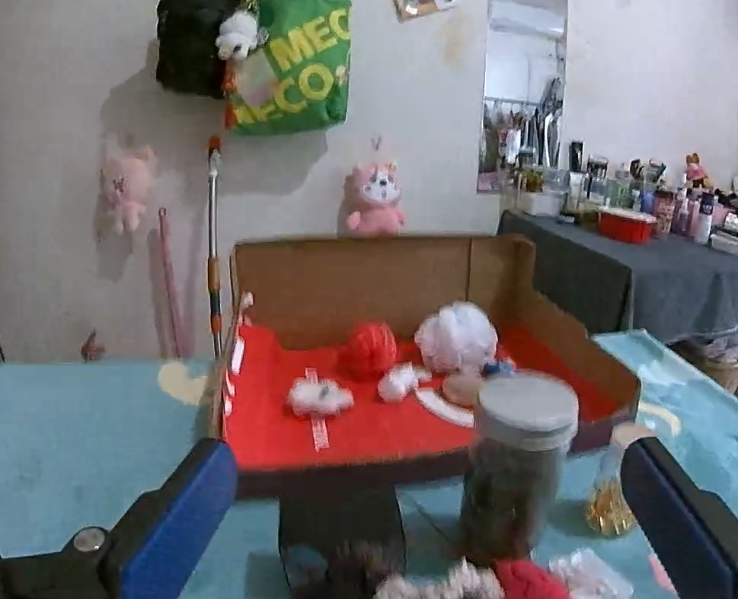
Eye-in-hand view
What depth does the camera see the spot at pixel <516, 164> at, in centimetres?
about 144.6 centimetres
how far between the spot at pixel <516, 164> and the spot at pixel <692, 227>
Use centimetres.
about 63.5 centimetres
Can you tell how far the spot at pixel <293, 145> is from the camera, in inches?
about 52.5 inches
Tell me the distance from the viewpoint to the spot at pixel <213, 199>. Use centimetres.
about 126.5 centimetres
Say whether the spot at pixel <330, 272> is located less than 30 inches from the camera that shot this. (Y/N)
Y
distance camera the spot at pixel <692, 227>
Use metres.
about 1.247 metres
